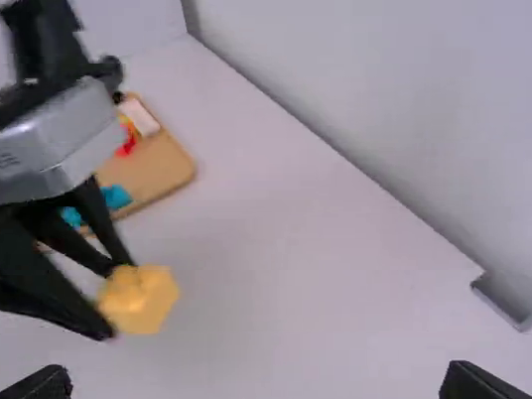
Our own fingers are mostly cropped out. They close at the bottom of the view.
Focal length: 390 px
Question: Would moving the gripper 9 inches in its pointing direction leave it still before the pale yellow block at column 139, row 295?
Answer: No

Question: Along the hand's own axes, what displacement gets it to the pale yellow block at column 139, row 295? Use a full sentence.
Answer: It's 2.4 inches to the left, 1.5 inches down and 3.7 inches forward.

